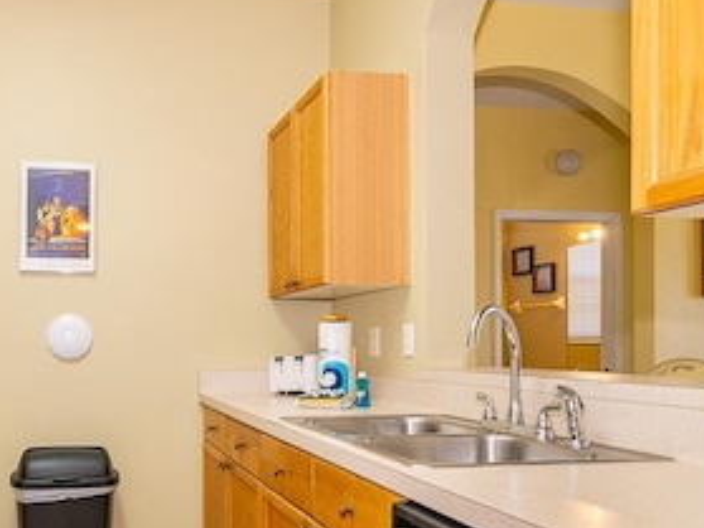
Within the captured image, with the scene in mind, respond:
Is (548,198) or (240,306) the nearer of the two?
(240,306)

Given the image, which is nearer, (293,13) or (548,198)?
(293,13)

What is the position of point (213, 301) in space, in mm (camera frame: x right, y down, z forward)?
(-655, 175, 3124)

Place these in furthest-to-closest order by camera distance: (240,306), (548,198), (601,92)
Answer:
(548,198) > (601,92) > (240,306)

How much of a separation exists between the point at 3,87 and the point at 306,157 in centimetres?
140

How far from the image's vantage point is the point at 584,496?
111 centimetres

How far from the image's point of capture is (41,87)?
2.94 meters

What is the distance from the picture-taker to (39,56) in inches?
116

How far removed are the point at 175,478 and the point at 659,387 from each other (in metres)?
2.09

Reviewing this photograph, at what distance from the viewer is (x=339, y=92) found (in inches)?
103

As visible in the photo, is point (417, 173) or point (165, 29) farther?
point (165, 29)

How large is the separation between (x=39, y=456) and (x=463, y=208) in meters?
1.87

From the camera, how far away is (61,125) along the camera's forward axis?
2.95 metres

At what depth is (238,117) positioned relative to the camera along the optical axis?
3.28m

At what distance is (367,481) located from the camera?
4.54 feet

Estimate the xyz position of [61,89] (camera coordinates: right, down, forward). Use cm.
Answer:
(-131, -80, 297)

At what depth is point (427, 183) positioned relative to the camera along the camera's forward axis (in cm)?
256

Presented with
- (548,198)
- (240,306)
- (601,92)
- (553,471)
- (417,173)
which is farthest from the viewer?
(548,198)

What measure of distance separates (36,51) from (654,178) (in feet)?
8.75

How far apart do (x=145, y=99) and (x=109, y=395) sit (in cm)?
137

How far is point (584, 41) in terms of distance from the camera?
4.19 meters

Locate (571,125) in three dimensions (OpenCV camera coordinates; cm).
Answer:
(143, -93, 552)

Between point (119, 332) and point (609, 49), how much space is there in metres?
2.99
